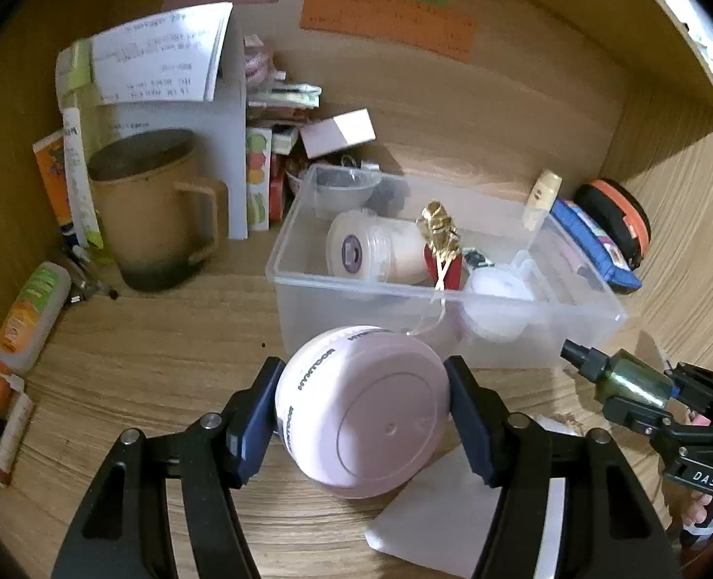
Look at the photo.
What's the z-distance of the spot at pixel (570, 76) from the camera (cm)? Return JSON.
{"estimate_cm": 26.7}

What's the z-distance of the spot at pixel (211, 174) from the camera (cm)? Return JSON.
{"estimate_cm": 22.7}

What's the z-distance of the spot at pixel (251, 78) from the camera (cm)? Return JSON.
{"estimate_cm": 20.3}

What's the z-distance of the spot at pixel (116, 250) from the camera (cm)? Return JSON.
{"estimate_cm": 17.5}

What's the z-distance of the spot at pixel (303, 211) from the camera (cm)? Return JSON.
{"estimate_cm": 20.8}

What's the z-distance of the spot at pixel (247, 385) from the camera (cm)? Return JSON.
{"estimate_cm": 17.2}

